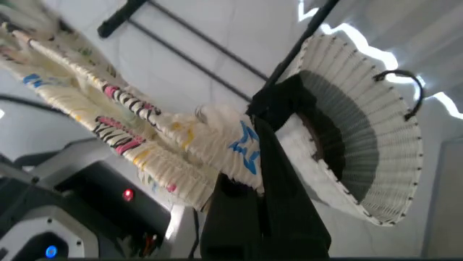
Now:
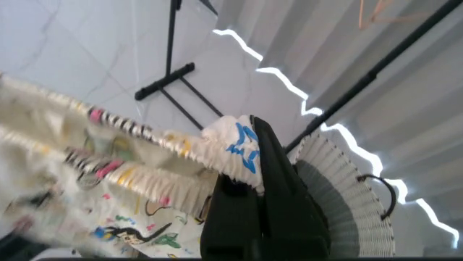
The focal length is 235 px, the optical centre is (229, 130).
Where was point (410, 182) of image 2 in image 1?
[428, 76]
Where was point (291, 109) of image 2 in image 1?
[286, 16]
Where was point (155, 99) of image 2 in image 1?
[124, 33]
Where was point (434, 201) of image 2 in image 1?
[455, 91]
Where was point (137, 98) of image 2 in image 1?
[101, 35]
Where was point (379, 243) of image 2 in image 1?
[403, 147]
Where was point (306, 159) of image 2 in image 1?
[311, 68]
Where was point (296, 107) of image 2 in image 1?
[292, 13]
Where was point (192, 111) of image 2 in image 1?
[170, 39]
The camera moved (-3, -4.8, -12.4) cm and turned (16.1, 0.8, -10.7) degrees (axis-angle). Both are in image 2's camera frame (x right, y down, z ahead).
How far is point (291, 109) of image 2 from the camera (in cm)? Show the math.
Same point in image 1: (286, 16)
Lens distortion: small
Corrected for the turn = (286, 16) rotated by (-16.1, -0.8, 10.7) degrees = (291, 100)
Shift in y = 100 - 109 = -9 px, too small to triangulate
Depth: about 145.4 cm
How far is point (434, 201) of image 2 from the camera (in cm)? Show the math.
Same point in image 1: (455, 91)
Lens distortion: small
Corrected for the turn = (455, 91) rotated by (-16.1, -0.8, 10.7) degrees = (450, 200)
Shift in x = 450 - 434 = 16 px
Pixels from centre = 450 - 229 = 221 px
Depth = (focal length * move right - pixels from centre * move ahead) / shift = (235 * (-3) - 221 * (-12.4)) / 16 = (-705 - (-2740.4)) / 16 = 2035.4 / 16 = 127.2 cm
